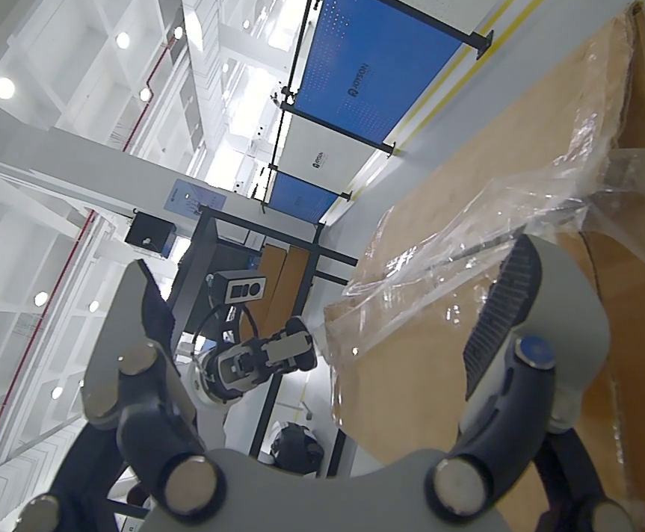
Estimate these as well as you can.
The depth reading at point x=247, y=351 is 42cm.
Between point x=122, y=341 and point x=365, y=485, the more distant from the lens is point x=122, y=341.
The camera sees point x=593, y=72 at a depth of 14cm.
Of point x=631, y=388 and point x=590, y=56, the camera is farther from point x=590, y=56.
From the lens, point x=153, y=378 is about 8cm away.
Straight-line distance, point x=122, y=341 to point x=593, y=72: 20cm.
